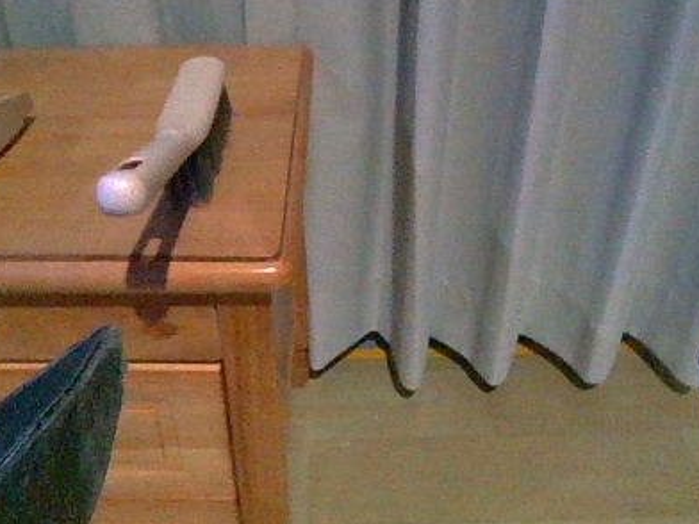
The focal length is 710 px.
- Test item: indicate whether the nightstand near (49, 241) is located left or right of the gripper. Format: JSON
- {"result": "left"}
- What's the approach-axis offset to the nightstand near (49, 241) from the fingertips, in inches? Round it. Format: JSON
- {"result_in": 12}
